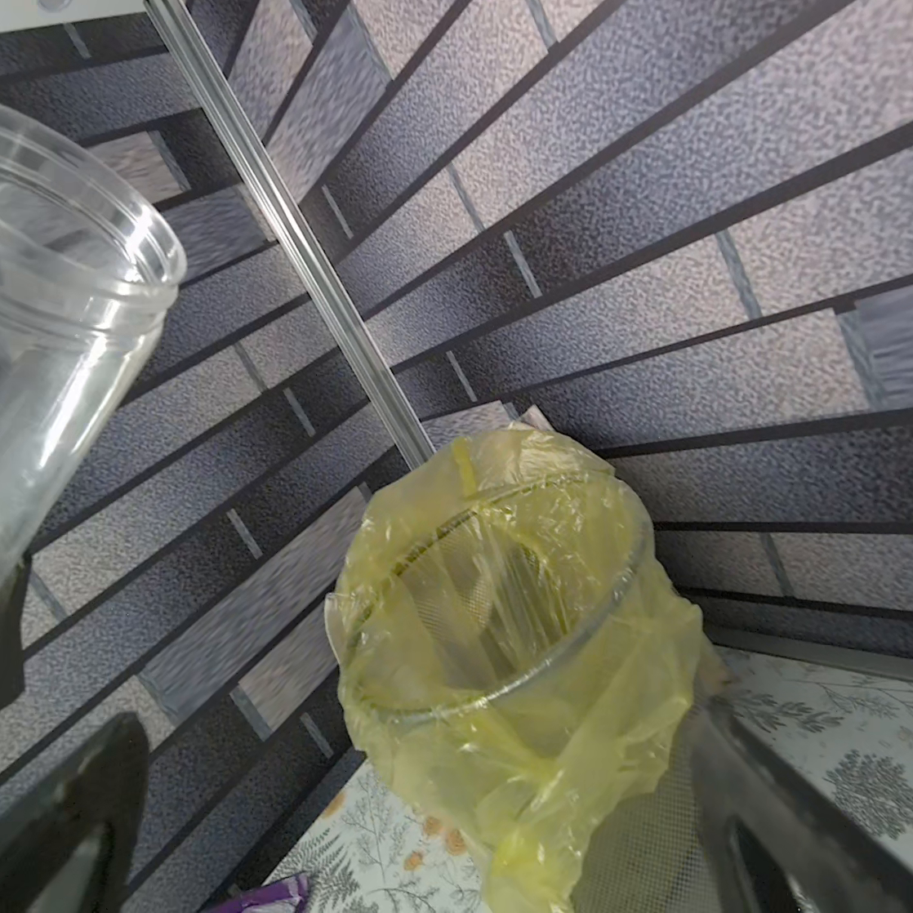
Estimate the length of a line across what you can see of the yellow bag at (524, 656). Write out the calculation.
True span ~ 26.2 cm
Edges: (384, 489), (639, 792)
Span in the image = sqrt((639 - 384)**2 + (792 - 489)**2) = 396 px
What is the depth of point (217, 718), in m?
0.67
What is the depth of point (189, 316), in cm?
70.7
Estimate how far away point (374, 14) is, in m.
0.54
